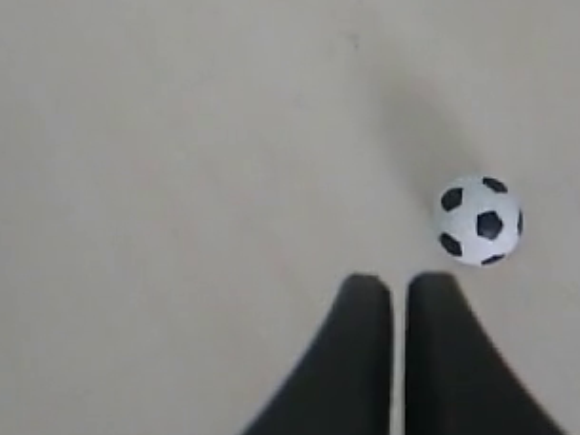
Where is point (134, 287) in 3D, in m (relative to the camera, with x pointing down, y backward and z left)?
(0.028, -0.412, 0.064)

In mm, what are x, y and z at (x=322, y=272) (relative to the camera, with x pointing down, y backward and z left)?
(23, -394, -13)

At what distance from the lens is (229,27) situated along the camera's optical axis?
445mm

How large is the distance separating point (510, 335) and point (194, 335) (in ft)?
0.417

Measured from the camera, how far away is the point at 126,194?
0.427 meters

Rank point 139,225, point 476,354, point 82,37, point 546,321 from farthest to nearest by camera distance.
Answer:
1. point 82,37
2. point 139,225
3. point 546,321
4. point 476,354

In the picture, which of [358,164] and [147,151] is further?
[147,151]

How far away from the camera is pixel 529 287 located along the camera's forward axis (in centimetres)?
37.1

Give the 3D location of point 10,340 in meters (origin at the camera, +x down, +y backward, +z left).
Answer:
(0.049, -0.417, 0.113)

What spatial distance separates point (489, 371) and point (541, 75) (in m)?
0.329

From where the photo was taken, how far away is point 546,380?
358 millimetres

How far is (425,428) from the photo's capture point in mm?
89

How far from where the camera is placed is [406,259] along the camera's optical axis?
38.7 centimetres

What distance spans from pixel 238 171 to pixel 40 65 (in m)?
0.117

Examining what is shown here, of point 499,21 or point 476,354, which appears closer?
point 476,354

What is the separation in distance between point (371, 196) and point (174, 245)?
8.7 cm

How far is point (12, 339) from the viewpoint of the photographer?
1.367ft

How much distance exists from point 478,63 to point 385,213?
0.081m

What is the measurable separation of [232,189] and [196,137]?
0.032 meters

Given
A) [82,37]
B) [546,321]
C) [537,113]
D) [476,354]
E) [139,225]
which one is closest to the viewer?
[476,354]

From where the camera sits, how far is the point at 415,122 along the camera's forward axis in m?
0.406

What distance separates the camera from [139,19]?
0.458m
